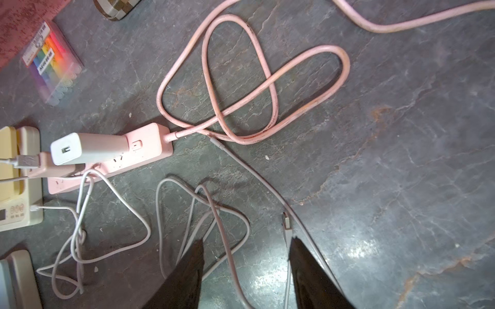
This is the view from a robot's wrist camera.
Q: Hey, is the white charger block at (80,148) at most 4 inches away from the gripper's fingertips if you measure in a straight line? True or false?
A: False
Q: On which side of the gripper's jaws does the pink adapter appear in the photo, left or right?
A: left
